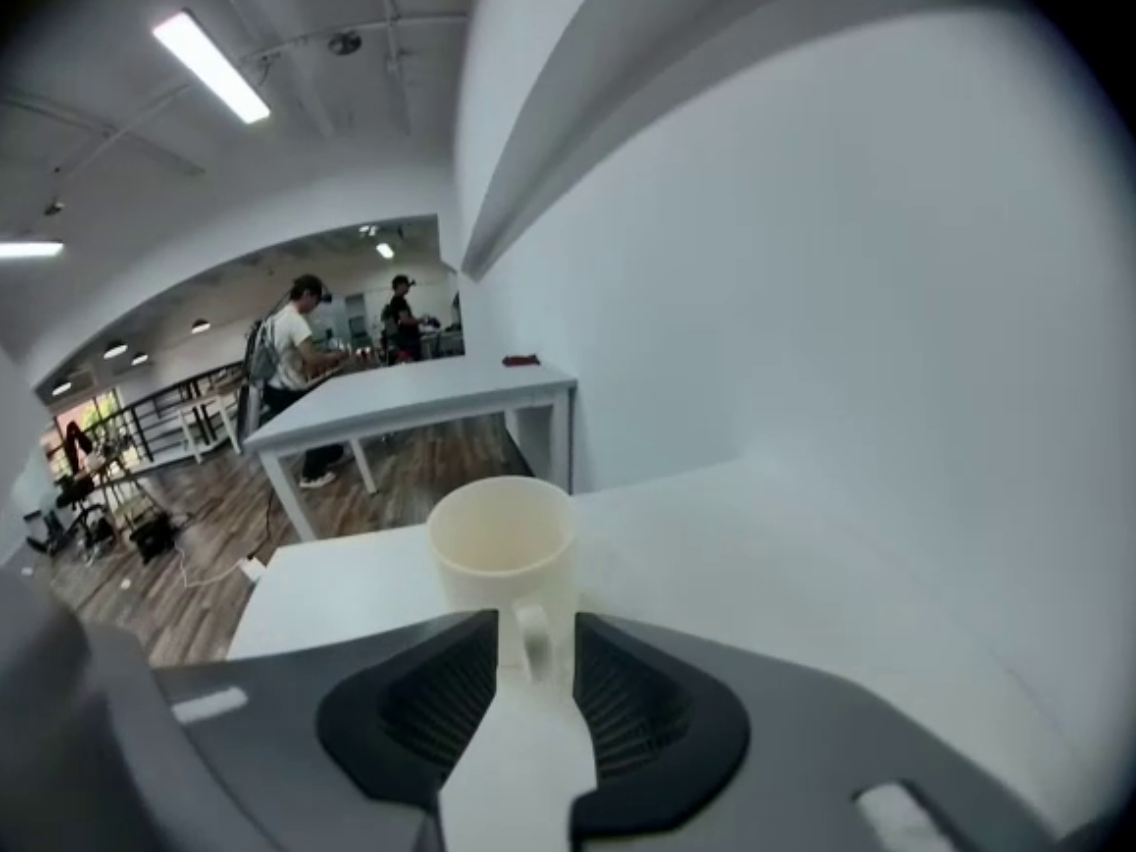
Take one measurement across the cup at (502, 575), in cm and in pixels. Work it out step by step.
True span: about 11.4 cm
Edge pixels: (497, 477), (508, 666)
Span in pixels = sqrt((508 - 497)^2 + (666 - 477)^2) = 189 px
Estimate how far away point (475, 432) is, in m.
2.391
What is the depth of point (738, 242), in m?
0.277
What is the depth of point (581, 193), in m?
0.583
